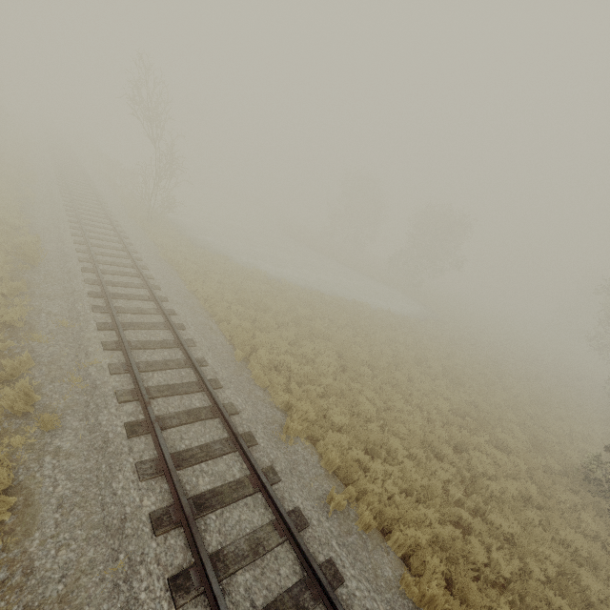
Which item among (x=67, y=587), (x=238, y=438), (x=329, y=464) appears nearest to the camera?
(x=67, y=587)

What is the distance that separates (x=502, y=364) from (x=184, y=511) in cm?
2505

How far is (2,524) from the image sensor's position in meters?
4.44

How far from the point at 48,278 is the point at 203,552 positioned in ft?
33.5

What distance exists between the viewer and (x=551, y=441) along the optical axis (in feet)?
47.4

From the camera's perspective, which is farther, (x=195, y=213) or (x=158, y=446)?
(x=195, y=213)

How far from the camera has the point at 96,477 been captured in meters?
5.29

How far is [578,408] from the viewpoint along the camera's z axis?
20906mm

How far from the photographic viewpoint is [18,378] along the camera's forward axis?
620 cm

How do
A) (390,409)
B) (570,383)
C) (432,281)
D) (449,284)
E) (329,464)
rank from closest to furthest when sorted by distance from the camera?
(329,464)
(390,409)
(570,383)
(432,281)
(449,284)

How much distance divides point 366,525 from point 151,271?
12426mm

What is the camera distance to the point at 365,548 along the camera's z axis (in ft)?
19.6

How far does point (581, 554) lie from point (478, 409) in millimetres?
6690

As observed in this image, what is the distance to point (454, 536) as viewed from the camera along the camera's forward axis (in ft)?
22.7

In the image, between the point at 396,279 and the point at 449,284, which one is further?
the point at 449,284

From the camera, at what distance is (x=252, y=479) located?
6.14m

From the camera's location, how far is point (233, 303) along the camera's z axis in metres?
14.7

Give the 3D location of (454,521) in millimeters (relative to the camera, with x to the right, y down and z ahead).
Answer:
(3989, 5799, 8156)

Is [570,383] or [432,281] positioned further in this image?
[432,281]

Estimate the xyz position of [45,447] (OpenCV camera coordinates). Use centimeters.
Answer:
(-464, 254, 545)
